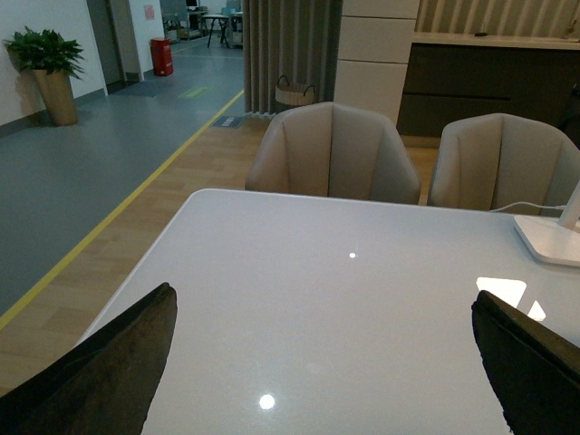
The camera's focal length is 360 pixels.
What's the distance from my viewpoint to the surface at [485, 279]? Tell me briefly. Maybe 63.1 cm.
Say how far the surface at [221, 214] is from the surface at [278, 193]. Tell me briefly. Close to 16.8 cm.
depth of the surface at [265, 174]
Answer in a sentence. That's 90.6 cm.
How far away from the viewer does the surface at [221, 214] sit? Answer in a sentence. I'd say 80.1 cm.
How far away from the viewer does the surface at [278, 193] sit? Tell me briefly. Close to 90.2 cm.
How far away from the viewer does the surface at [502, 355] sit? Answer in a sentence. It's roughly 8.4 cm from the lens.
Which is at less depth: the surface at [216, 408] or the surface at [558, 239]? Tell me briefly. Closer: the surface at [216, 408]
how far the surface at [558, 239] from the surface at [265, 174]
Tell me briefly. ~64.3 cm
